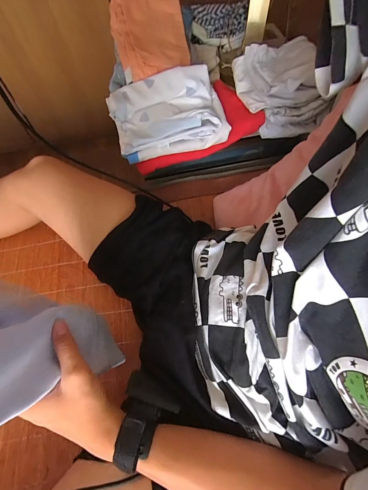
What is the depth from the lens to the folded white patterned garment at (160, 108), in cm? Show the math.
Edges: (117, 130), (219, 99)
True size across the line of sight ≈ 22.9 cm
Apparent size = √((219 - 117)² + (130 - 99)²) = 107 px
Focal length ≈ 260 px
Depth = focal length × true size / apparent size = 260 × 22.9 / 107 = 55.6 cm
